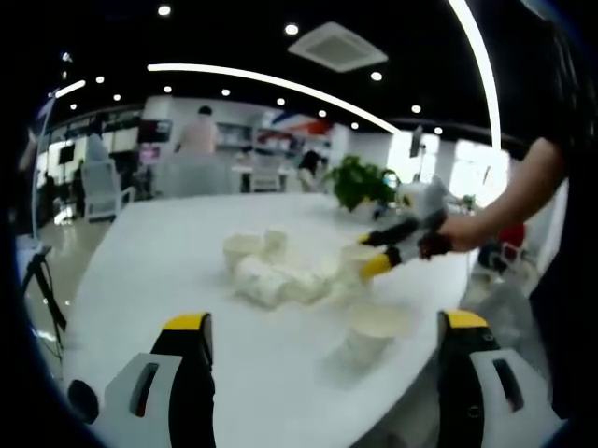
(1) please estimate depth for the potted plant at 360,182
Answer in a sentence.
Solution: Measured from the camera, the potted plant at 360,182 is 31.5 in away.
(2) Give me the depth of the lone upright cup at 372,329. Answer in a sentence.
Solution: From the lens, the lone upright cup at 372,329 is about 8.0 in away.
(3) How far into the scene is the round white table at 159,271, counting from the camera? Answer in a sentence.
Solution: The distance from the camera to the round white table at 159,271 is 13.1 in.
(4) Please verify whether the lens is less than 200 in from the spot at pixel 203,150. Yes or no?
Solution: yes
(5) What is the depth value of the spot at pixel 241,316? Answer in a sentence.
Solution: The camera depth at the spot at pixel 241,316 is 11.4 in.
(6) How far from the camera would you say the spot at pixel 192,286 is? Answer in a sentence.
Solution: Looking through the camera, the spot at pixel 192,286 is about 12.9 in away.
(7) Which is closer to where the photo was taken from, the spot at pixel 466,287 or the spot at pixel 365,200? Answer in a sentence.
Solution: Of the two, the spot at pixel 466,287 and the spot at pixel 365,200, the one nearest the camera is the spot at pixel 466,287.
